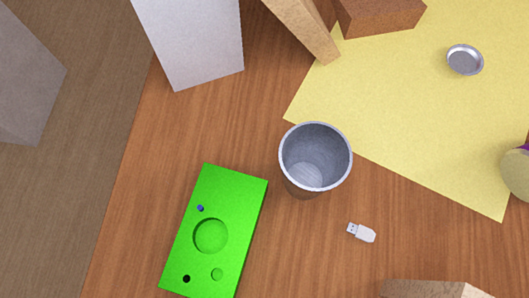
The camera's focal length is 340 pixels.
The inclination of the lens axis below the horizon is 70 deg.
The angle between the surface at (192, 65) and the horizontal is 90 deg.
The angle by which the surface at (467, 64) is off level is 0 deg.
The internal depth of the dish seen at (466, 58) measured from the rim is 0.3 inches.
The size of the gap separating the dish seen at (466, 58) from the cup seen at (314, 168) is 9.8 inches.
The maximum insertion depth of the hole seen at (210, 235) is 0.8 inches.
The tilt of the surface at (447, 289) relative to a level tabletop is 90 deg.
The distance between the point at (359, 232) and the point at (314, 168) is 3.8 inches.
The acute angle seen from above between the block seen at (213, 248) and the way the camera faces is 15 deg.
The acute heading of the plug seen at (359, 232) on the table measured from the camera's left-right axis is 24 deg.
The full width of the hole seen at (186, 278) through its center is 0.3 inches.
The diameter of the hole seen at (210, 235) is 1.6 inches.
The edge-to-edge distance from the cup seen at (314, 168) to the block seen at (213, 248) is 0.7 inches.
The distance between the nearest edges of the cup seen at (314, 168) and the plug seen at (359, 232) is 2.0 inches.
